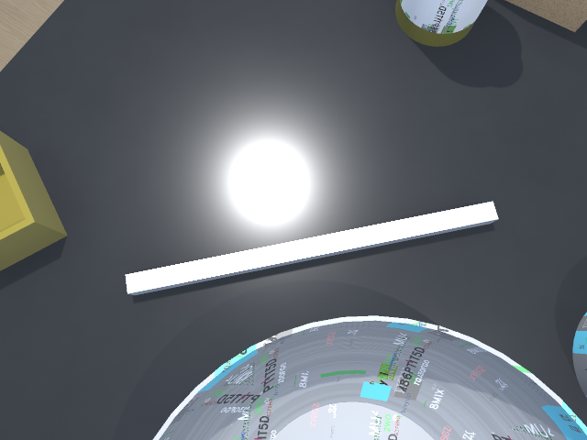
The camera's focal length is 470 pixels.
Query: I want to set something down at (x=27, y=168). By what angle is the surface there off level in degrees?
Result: 90
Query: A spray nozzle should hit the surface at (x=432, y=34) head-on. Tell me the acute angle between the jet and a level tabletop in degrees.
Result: 1
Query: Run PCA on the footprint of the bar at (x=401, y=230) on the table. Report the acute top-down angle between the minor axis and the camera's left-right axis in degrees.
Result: 80
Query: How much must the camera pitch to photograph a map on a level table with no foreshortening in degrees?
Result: 14
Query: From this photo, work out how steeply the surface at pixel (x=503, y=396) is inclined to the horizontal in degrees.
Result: 65
